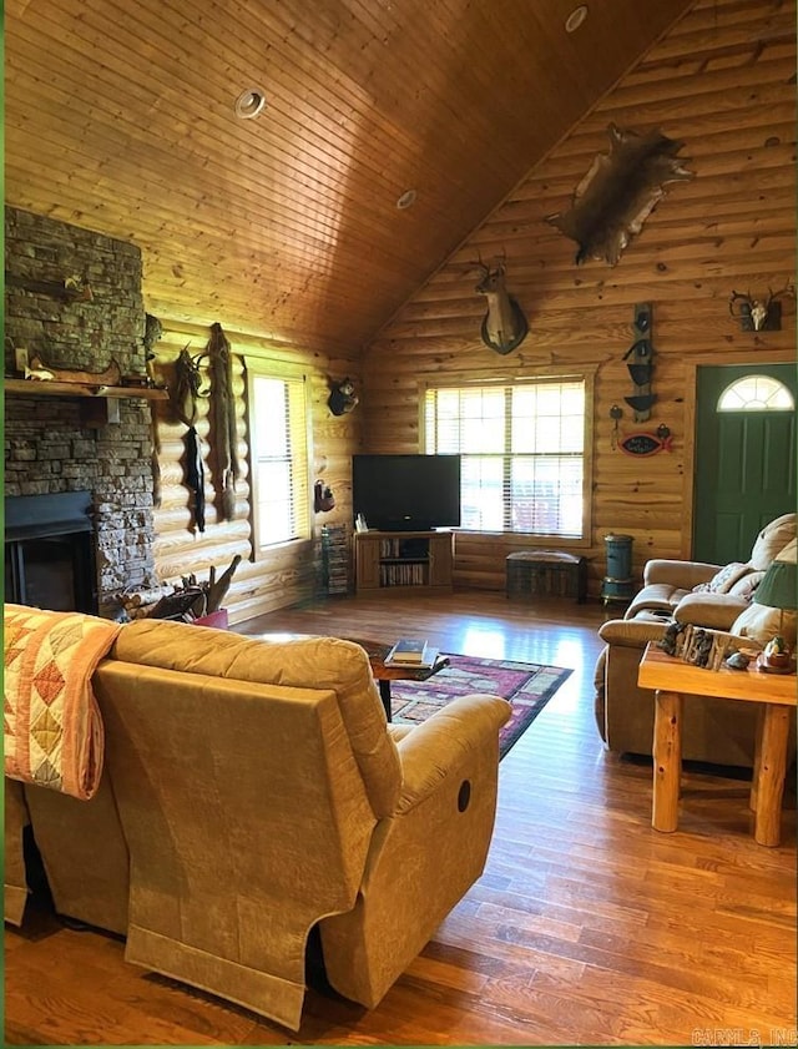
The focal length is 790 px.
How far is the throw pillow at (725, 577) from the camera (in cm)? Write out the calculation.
Endpoints: (693, 591), (750, 567)
Real size ≈ 37.7 cm
Size in the image = √((750 - 693)² + (591 - 567)²) = 62 px
Distance from the camera = focal length × real size / size in the image = 790 × 37.7 / 62 = 480.4 cm
